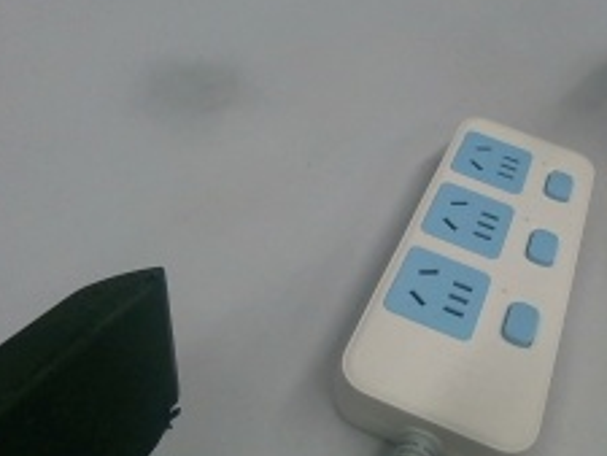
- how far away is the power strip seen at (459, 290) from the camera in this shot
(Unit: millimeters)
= 217
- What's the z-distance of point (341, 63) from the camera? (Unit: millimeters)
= 364
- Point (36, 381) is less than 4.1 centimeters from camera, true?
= No
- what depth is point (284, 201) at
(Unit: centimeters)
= 28.7
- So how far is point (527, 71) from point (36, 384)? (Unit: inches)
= 14.6
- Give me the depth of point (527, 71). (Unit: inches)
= 14.6
